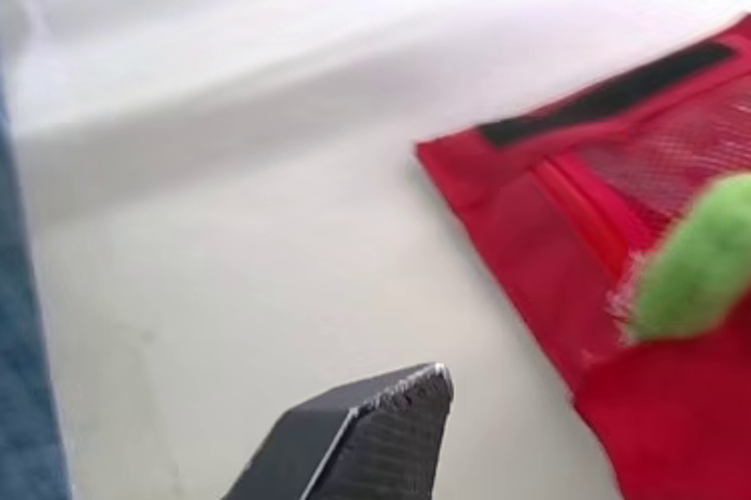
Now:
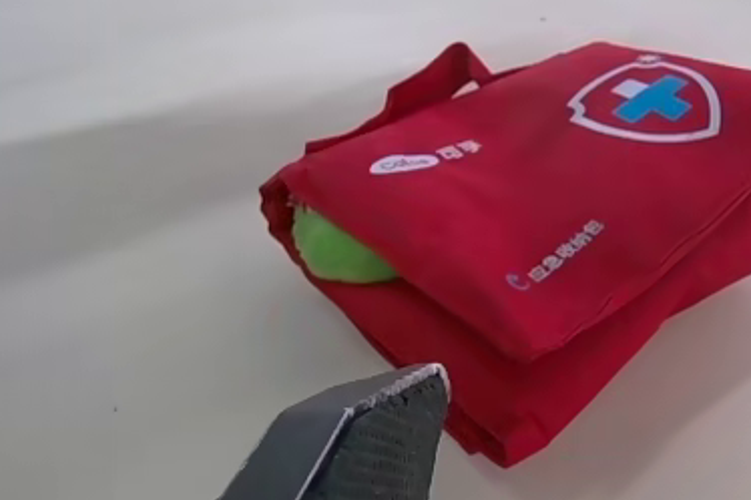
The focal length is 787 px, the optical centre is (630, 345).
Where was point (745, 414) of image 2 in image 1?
out of view
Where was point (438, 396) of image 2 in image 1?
on the gripper
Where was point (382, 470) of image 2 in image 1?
on the gripper
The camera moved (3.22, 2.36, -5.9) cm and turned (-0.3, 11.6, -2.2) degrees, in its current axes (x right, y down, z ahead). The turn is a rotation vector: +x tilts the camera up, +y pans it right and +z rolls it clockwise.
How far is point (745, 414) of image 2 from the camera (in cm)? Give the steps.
Match in image 1: out of view, so can't triangulate
Depth ~ 29.5 cm
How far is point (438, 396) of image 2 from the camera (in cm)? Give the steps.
Match in image 1: it moves with the camera, so can't triangulate
Depth ~ 10.2 cm
